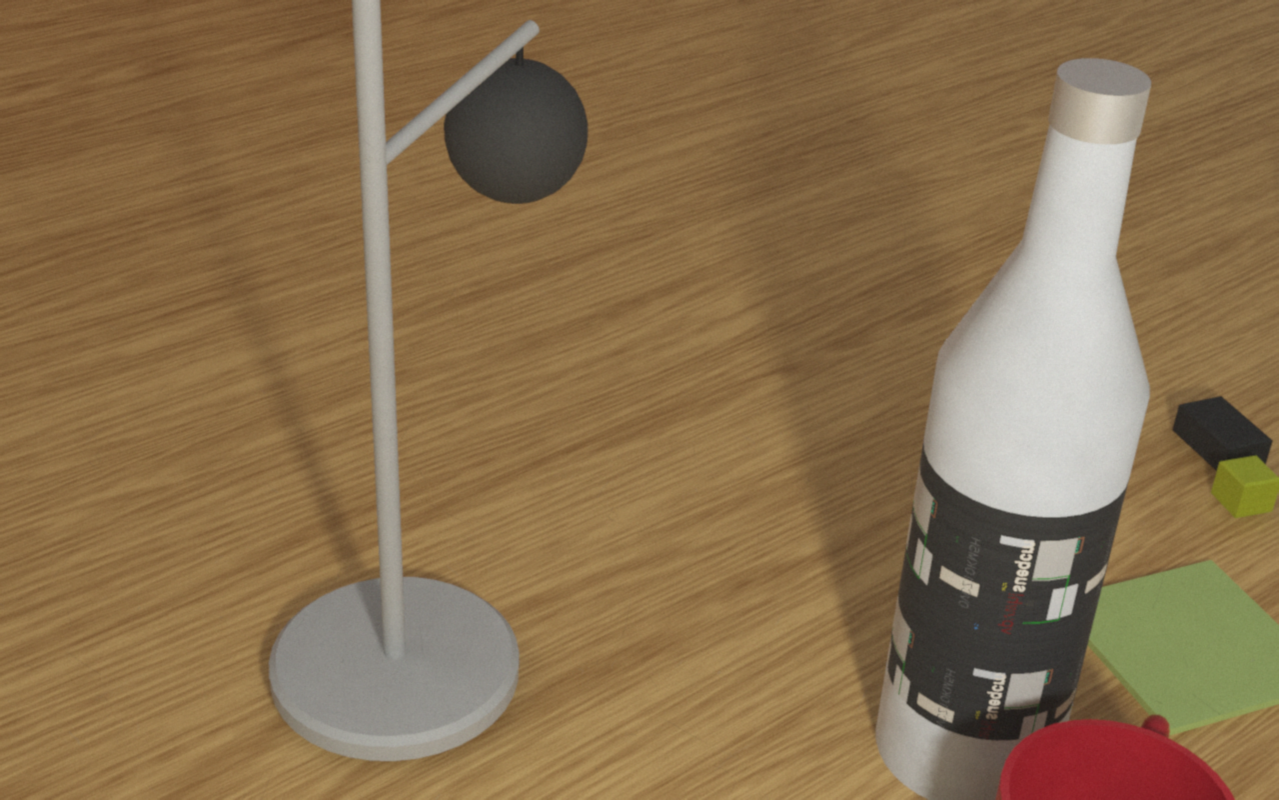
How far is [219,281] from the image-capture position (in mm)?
1023

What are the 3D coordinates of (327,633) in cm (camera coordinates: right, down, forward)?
(-13.5, 10.1, 75.4)

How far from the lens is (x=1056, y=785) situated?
645 mm

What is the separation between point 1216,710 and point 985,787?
0.13 metres

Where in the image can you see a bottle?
(1022, 465)

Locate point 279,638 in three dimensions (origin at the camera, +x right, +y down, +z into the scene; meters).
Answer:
(-0.155, 0.102, 0.752)

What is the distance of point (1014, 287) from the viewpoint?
60.1 cm

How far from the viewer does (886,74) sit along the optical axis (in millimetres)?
1320

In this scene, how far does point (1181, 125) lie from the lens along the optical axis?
1.27 meters

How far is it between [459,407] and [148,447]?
160 millimetres

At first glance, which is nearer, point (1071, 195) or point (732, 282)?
point (1071, 195)

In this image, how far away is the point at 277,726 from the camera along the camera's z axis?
2.382 ft

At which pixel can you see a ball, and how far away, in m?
(518, 133), 0.661 m

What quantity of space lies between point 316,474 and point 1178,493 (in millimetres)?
436

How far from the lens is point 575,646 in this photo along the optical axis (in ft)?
2.54

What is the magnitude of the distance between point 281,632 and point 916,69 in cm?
76.6

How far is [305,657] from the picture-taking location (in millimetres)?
741

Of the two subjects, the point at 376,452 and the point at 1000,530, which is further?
the point at 376,452

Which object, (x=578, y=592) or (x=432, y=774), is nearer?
(x=432, y=774)
